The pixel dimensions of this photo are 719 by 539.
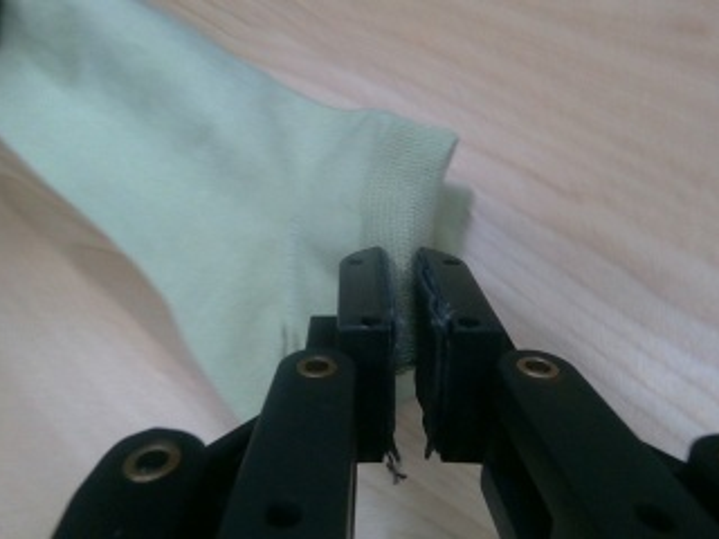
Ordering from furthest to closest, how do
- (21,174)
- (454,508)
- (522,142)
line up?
1. (21,174)
2. (522,142)
3. (454,508)

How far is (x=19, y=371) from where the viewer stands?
174 millimetres

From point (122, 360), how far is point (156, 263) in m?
0.05

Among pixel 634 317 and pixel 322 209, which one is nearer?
pixel 322 209

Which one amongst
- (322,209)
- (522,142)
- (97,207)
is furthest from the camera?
(522,142)

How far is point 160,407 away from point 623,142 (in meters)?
0.19

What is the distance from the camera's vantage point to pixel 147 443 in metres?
0.06

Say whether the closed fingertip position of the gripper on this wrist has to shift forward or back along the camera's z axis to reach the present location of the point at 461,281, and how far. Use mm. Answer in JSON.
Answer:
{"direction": "back", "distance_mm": 25}

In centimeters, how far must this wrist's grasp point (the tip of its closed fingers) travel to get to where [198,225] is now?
6.2

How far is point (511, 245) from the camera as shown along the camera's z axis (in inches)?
6.78

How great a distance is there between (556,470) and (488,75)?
0.592 ft

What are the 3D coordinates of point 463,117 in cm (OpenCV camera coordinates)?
(4.1, -6.0, 19.4)

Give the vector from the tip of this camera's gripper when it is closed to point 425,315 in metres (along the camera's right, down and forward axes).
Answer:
(0.005, 0.002, -0.026)

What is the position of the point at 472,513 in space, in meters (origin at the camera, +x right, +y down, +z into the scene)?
(0.033, 0.071, 0.143)

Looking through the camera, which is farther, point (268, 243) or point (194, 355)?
point (194, 355)

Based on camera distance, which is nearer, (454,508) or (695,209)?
(454,508)

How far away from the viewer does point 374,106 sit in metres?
0.20

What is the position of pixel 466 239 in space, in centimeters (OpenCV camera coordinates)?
(3.8, -1.1, 17.5)

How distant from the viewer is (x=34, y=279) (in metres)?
0.19

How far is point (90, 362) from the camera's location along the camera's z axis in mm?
172

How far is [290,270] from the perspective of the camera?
0.380ft

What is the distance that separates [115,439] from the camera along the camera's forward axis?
0.16 meters

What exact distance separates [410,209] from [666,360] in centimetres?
10.7

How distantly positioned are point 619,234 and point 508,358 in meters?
0.12

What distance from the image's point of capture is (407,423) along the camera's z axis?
0.496ft

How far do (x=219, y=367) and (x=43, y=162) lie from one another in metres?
0.10

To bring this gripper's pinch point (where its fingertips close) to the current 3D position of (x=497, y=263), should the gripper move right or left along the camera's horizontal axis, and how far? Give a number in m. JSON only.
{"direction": "right", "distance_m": 0.041}
